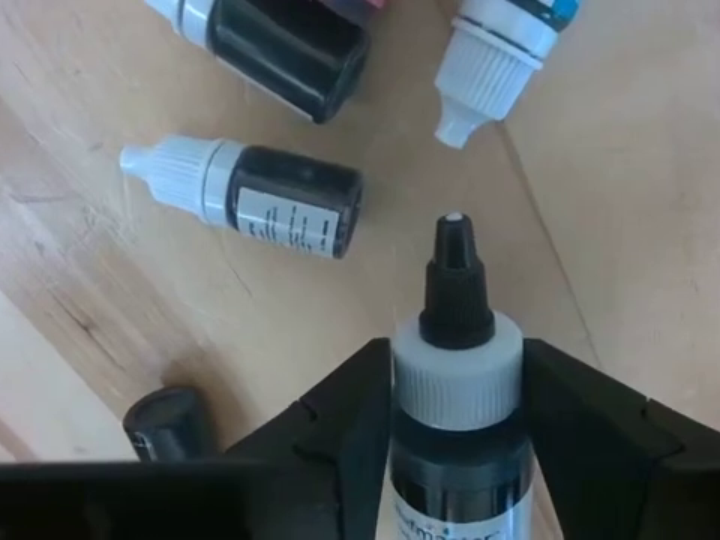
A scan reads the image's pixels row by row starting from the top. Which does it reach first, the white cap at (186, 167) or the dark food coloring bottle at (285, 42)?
the dark food coloring bottle
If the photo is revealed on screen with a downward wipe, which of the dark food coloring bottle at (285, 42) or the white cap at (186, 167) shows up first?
the dark food coloring bottle
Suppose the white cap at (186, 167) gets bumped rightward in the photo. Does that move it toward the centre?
yes
